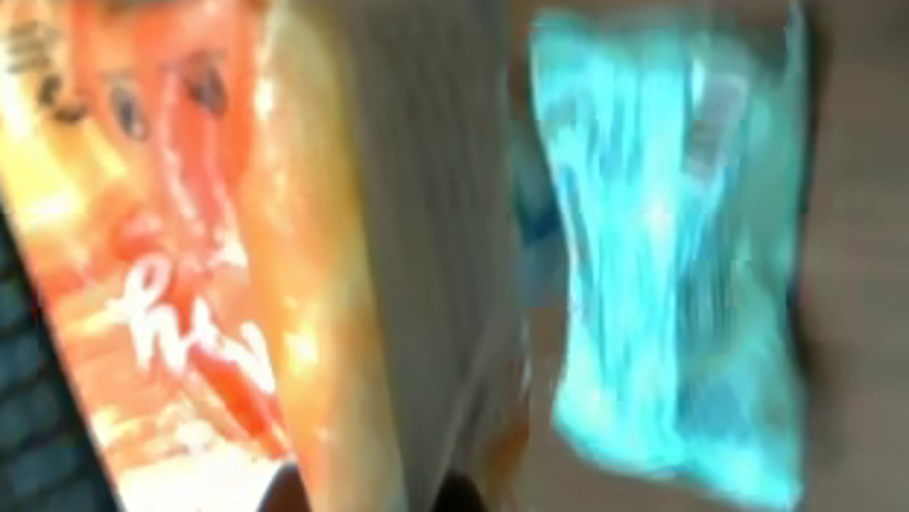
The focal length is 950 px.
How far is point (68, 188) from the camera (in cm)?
8.7
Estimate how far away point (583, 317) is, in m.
0.260
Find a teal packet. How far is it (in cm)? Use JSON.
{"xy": [667, 89], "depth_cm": 23.8}
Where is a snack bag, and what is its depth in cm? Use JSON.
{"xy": [232, 92], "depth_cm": 6.7}
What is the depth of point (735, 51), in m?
0.237
